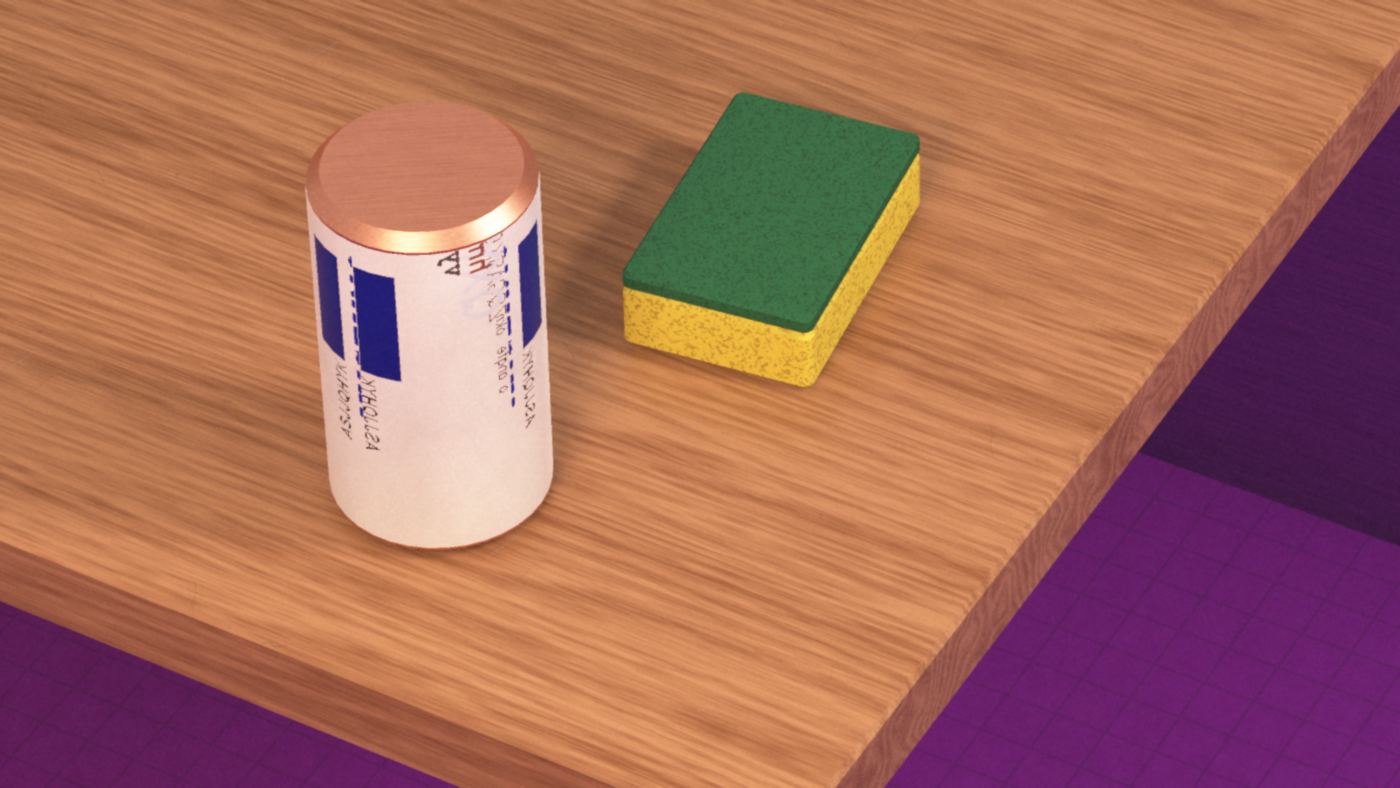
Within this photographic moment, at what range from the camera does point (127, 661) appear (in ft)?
8.34

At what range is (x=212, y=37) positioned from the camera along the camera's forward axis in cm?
188.9

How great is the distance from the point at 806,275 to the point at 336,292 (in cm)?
16.9

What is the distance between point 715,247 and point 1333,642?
83.4 centimetres

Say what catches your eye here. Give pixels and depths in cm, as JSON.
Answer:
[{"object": "can", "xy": [431, 324], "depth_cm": 164.3}]

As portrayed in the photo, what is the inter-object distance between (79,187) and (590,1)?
7.22 inches

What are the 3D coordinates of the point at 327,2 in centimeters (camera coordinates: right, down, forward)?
(-12.1, -12.7, 190.2)

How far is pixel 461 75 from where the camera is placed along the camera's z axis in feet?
6.14

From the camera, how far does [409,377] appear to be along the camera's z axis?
5.437 feet

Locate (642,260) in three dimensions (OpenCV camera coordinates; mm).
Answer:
(-17, -40, 1759)

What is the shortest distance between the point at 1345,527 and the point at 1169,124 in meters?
0.77

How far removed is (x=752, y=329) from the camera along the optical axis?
1748mm

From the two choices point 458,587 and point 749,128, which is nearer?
point 458,587

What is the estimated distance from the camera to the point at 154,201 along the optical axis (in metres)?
1.83

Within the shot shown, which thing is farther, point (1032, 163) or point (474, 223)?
point (1032, 163)

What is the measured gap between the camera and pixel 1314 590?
256.1 cm

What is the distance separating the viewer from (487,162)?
1.65m
